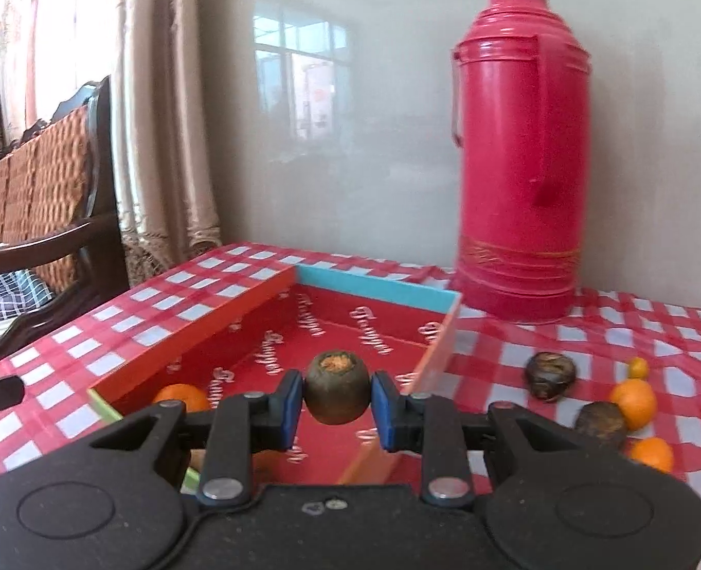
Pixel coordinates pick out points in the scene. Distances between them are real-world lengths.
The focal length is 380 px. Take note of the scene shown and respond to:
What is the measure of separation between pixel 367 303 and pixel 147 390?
207 millimetres

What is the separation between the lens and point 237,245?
0.647 meters

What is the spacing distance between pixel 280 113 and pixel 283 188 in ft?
0.434

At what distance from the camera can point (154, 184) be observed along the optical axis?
607 millimetres

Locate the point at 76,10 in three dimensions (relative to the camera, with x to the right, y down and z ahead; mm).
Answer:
(-1051, -1081, 901)

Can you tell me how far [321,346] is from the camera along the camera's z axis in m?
0.344

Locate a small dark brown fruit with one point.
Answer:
(338,388)

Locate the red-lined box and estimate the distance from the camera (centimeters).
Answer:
(373, 295), 35.0 centimeters

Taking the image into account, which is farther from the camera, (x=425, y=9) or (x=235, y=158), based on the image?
(x=235, y=158)

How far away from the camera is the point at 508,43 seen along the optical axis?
0.278 meters

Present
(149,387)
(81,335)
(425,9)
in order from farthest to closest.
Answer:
(425,9)
(81,335)
(149,387)

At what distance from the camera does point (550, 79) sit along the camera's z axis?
24.5 cm

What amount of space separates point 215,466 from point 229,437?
11 millimetres

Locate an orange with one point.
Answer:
[183, 397]

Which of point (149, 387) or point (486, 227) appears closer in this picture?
point (149, 387)

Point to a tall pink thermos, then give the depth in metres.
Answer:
(519, 156), 0.314 metres

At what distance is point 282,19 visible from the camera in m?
0.526

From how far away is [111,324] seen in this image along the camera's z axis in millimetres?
388

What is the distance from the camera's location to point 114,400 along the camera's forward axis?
0.207 meters

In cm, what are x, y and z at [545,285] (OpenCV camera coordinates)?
(19.8, 0.0, 35.4)

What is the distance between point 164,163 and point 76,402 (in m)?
0.496
